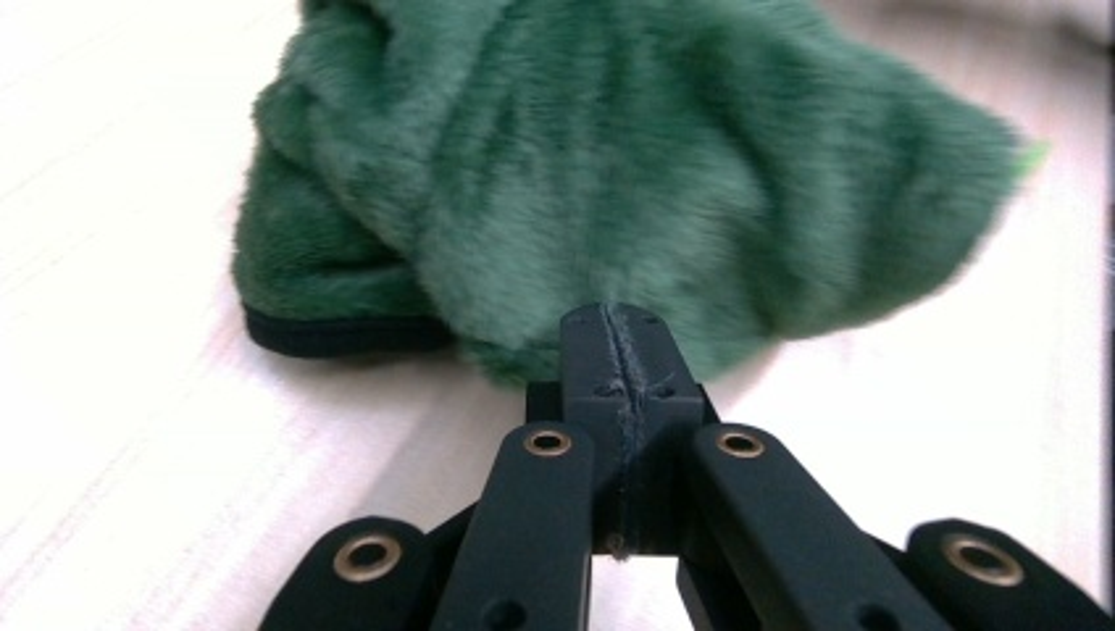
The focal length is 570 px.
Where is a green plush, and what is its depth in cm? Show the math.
Pixel: (535, 159)
Opposite edges: (248, 190), (1008, 190)
Span in the image = 1008 - 248 = 760 px
Real span ≈ 14.9 cm
Depth = focal length * real span / span in the image = 570 * 14.9 / 760 = 11.2 cm
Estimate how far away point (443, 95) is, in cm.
11.7
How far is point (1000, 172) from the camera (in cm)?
9.8
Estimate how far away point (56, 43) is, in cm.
16.6
